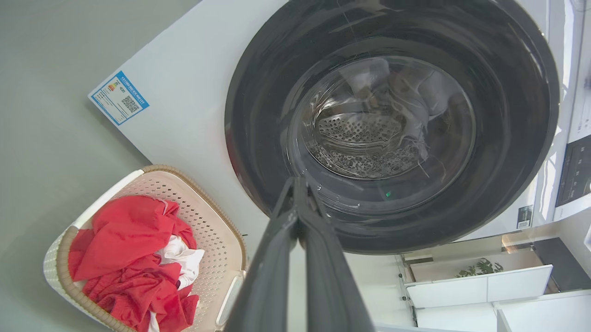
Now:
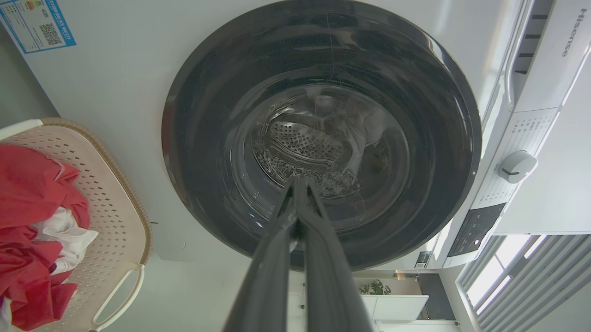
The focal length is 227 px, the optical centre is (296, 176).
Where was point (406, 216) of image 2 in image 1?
[489, 171]
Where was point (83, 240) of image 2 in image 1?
[194, 258]
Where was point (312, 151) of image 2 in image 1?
[367, 135]
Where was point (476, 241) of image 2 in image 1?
[588, 181]
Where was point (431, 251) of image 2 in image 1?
[533, 205]
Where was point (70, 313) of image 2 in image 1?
[199, 319]
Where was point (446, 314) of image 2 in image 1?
[581, 282]
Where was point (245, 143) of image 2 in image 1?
[300, 143]
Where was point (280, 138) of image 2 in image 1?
[331, 133]
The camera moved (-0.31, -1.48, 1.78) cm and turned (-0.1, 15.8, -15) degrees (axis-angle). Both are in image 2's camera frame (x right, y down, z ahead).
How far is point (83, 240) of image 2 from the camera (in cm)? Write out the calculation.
In image 1: (194, 258)
Lens distortion: too large to triangulate
Depth by eye: about 37.4 cm
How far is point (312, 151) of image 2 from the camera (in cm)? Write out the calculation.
In image 1: (367, 135)
Lens distortion: small
Corrected for the turn = (367, 135) rotated by (0.1, -15.8, 15) degrees = (311, 148)
Parallax in y = 148 - 151 = -3 px, too small to triangulate
Depth by eye: about 41.9 cm
